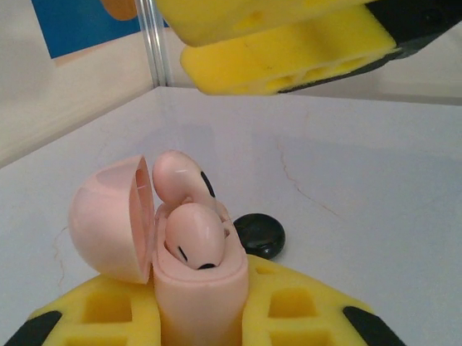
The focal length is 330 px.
(1) Tell me if the lid would slide into a 0.9 cm opening without touching the sides. Return a boolean.
Solution: false
(2) What's the range from the camera to the pale pink charging case @ (x=118, y=234) in centimetres? Digits only.
Solution: 6.2
(3) The lid @ (x=112, y=207) from the pale pink charging case @ (x=118, y=234), distance in centimetres? Digits only.
Solution: 0.5
(4) Depth to the lid, please. Use centimetres. Digits only.
Solution: 6.4
